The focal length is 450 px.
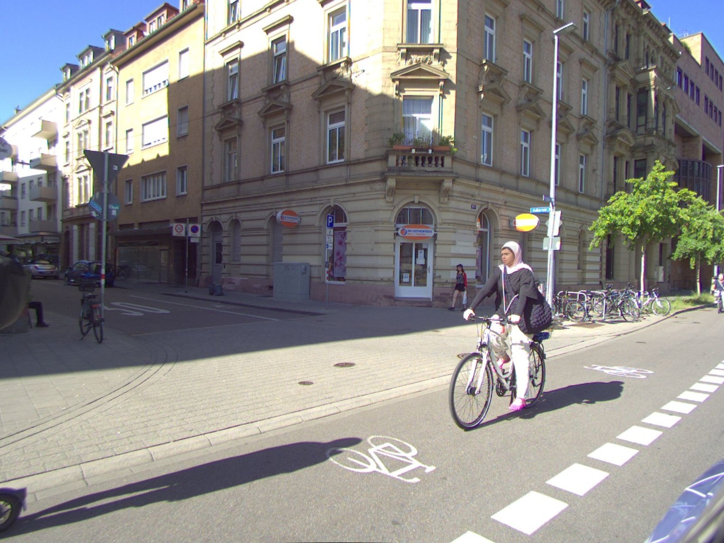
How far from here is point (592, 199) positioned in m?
24.2

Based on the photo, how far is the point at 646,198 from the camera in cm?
2019

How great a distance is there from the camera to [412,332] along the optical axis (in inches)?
423

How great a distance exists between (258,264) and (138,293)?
5943mm

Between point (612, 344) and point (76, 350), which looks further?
point (612, 344)

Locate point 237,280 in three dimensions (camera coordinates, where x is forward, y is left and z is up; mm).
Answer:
(21487, 6071, -432)

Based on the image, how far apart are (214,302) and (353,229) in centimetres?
624

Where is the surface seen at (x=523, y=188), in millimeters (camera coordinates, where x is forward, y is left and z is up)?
(19402, -6804, 3374)

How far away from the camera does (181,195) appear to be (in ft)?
81.5

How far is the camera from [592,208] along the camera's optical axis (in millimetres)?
23894

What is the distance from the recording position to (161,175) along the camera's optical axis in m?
26.7

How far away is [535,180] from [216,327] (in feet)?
50.6

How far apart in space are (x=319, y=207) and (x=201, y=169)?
9163 mm

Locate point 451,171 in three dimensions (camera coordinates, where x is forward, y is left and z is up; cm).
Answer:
(1532, -299, 324)

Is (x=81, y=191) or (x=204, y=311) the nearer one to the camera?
(x=204, y=311)

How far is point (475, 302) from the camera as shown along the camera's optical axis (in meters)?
4.85

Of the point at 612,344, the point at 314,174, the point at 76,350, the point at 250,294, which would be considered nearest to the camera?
the point at 76,350

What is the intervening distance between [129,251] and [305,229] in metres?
16.7

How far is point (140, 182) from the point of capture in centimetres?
2798

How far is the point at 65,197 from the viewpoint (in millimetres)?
36517

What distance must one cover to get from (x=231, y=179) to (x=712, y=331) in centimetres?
1948

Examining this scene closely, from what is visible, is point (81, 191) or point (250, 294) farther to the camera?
point (81, 191)

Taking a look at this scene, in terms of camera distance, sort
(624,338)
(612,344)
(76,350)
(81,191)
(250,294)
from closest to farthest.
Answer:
(76,350) → (612,344) → (624,338) → (250,294) → (81,191)
